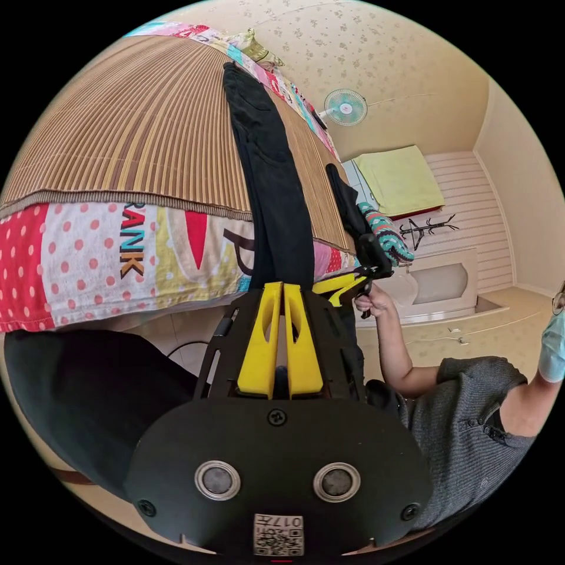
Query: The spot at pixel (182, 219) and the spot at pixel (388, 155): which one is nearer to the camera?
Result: the spot at pixel (182, 219)
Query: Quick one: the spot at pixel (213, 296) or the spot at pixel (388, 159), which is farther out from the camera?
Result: the spot at pixel (388, 159)
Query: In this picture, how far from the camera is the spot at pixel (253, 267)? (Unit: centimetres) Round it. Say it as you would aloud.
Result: twenty-five centimetres
